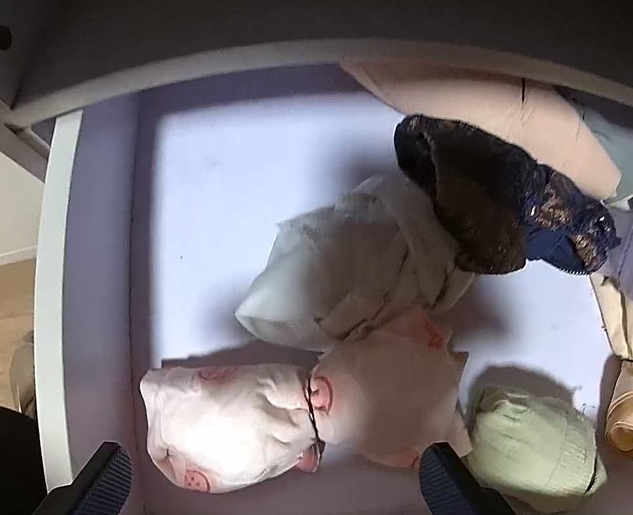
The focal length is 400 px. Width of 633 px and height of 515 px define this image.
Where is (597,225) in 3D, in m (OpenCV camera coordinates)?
(0.213, -0.035, 0.250)

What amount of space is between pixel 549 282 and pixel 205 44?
0.970ft

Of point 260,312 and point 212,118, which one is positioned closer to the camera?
point 260,312

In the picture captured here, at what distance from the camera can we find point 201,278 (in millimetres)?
276

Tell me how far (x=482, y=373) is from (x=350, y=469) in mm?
116

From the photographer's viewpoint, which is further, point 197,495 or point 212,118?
point 212,118

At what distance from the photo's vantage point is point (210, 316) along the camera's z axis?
269 mm

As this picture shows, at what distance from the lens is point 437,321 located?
0.27 meters

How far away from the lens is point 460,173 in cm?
23.8

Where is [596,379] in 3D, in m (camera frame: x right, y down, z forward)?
(0.234, 0.086, 0.259)

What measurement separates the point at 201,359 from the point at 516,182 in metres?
0.25

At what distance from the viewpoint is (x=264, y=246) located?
28.1 centimetres

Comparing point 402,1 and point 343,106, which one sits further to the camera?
point 343,106

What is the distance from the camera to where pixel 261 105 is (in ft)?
1.03

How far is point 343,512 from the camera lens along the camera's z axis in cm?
23.7

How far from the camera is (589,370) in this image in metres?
0.26

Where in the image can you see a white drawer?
(90, 283)

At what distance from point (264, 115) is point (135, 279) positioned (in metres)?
0.17
